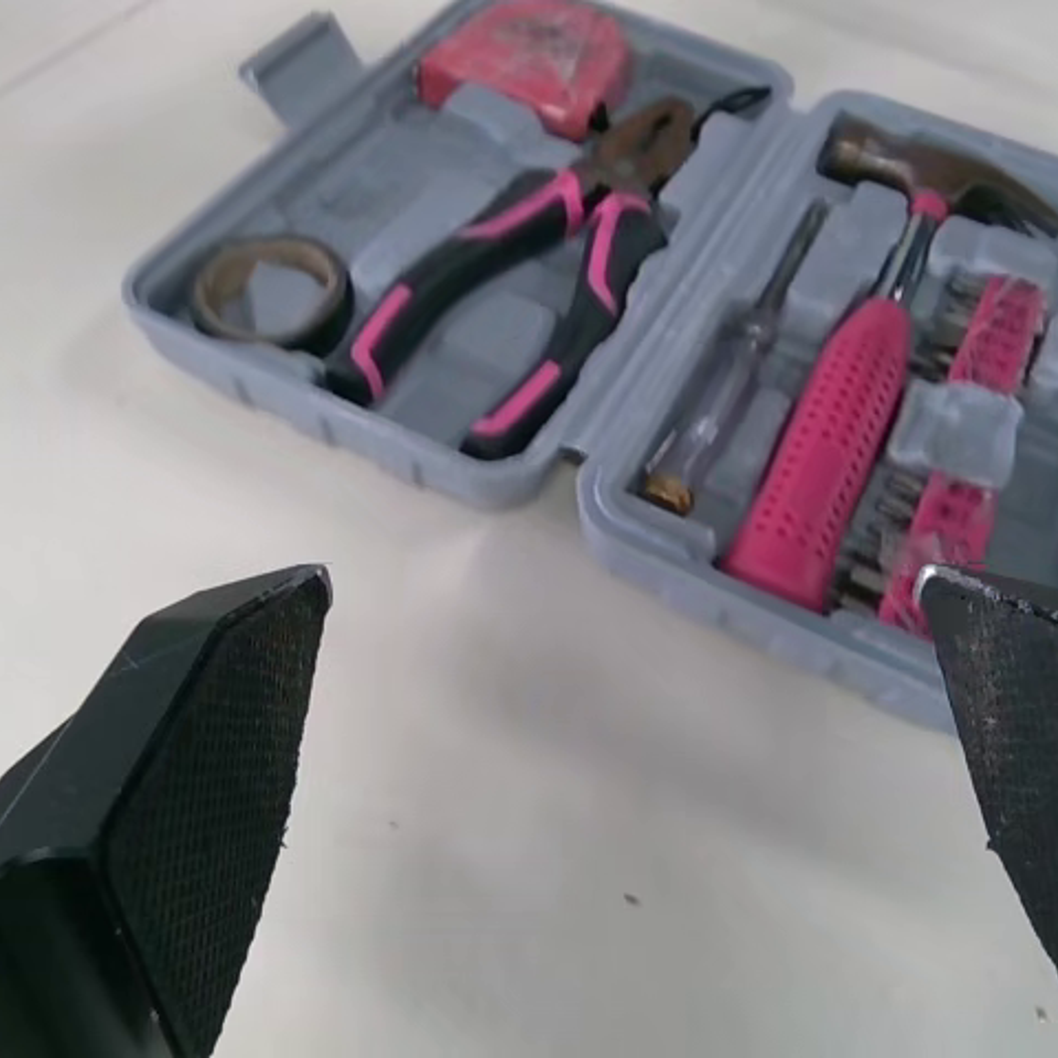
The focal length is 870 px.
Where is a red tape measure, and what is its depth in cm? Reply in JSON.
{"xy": [525, 45], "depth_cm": 28.7}
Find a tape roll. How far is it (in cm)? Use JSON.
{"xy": [274, 285], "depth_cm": 23.5}
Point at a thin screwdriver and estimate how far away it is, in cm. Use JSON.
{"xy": [732, 364], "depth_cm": 22.9}
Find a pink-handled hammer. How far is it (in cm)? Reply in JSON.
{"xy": [843, 422], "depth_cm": 21.5}
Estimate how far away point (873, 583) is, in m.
0.196
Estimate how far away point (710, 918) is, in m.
0.166
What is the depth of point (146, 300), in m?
0.220
